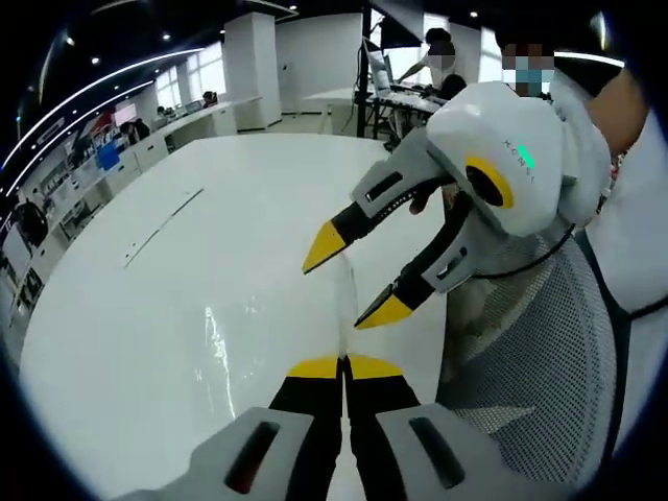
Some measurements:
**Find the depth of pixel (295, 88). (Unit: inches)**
approximately 124.8 in

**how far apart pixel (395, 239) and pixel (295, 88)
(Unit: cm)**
approximately 425.8 cm

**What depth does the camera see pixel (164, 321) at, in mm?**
approximately 238 mm

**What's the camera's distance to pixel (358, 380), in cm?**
approximately 8.6 cm

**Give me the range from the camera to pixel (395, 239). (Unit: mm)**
approximately 355 mm

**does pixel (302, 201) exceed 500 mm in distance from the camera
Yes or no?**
no

